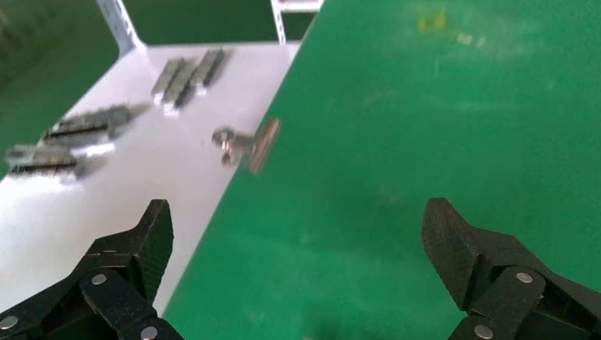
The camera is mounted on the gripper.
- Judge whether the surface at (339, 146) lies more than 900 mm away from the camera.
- No.
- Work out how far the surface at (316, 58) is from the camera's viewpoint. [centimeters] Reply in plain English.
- From the lens, the surface at (316, 58) is about 48.8 cm away.
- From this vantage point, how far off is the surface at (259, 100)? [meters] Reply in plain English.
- From where the picture was taken, the surface at (259, 100) is about 0.626 m away.
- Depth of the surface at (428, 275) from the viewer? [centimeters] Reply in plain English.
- The depth of the surface at (428, 275) is 27.4 cm.
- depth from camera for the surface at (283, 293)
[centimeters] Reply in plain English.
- The estimated depth of the surface at (283, 293) from the camera is 27.9 cm.
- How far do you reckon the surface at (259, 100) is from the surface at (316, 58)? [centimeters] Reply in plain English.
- Taking depth into account, the surface at (259, 100) and the surface at (316, 58) are 16.3 cm apart.
